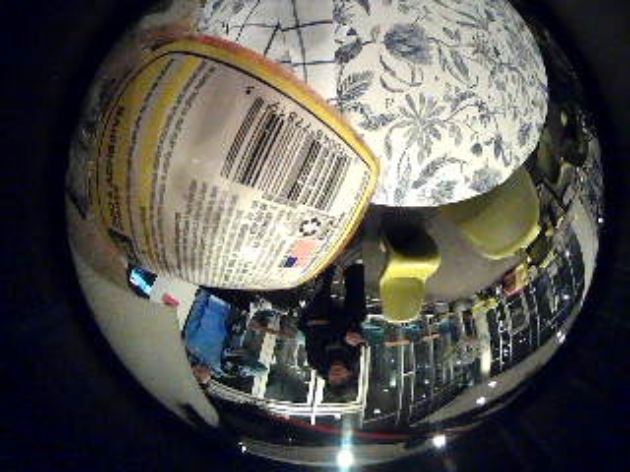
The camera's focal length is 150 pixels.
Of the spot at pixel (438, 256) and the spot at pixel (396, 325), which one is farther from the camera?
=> The spot at pixel (396, 325) is more distant.
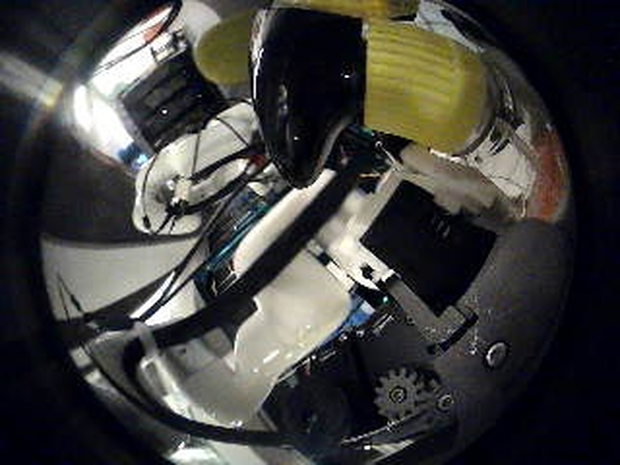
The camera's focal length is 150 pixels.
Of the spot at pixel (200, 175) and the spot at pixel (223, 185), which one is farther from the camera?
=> The spot at pixel (223, 185) is more distant.
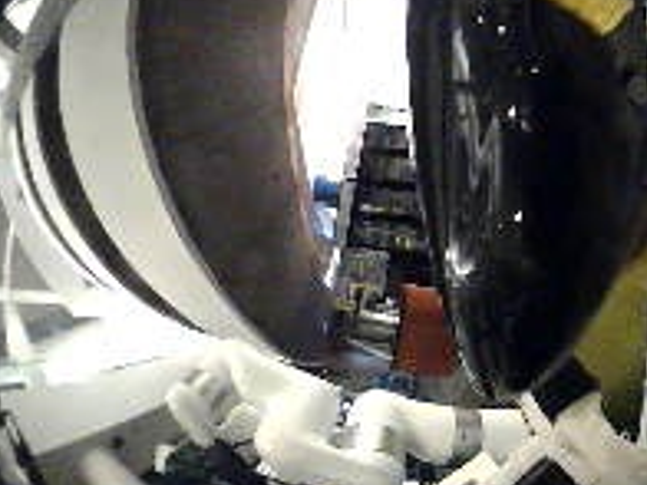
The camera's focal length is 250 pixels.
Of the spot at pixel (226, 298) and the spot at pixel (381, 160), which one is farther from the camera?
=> The spot at pixel (381, 160) is more distant.
